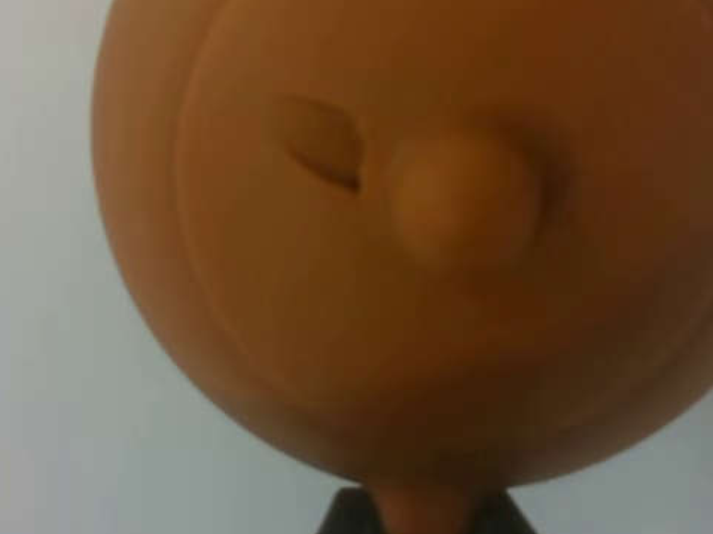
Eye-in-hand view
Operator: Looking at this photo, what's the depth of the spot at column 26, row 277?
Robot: 25.1 cm
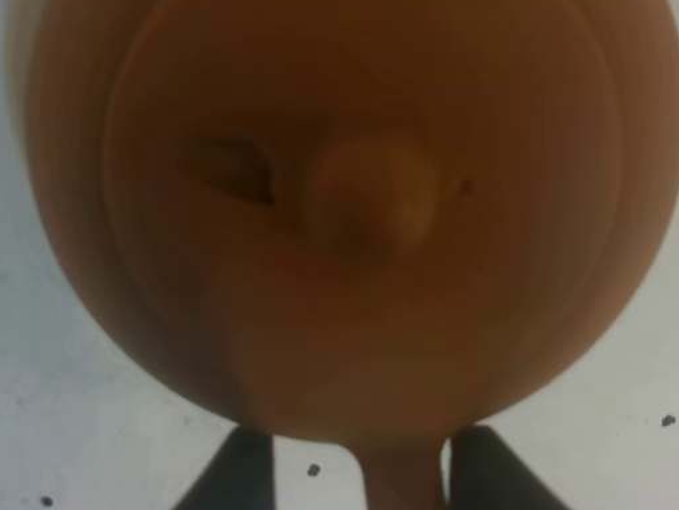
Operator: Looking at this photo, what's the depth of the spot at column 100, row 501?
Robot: 19.2 cm
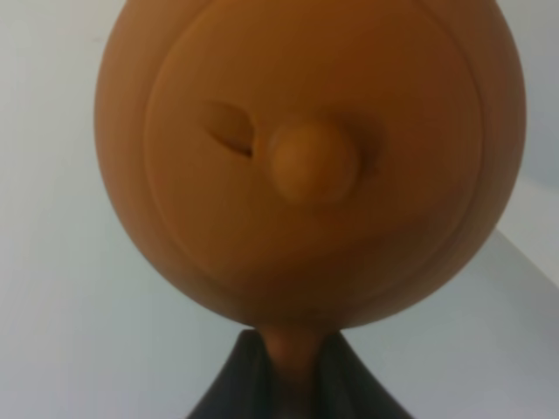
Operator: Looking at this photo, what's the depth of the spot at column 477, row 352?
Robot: 25.9 cm
